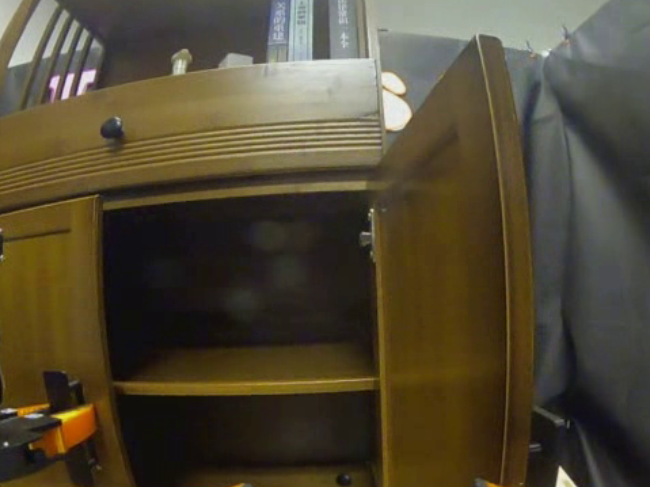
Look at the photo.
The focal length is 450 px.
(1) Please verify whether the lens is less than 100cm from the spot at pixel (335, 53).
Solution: yep
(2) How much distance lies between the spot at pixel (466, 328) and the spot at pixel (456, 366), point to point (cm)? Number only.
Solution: 2.5
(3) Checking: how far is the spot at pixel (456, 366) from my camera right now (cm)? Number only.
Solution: 18.4
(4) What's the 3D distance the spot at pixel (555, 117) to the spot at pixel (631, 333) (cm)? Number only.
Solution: 73.4
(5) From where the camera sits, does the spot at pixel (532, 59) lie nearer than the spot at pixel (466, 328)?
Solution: nope
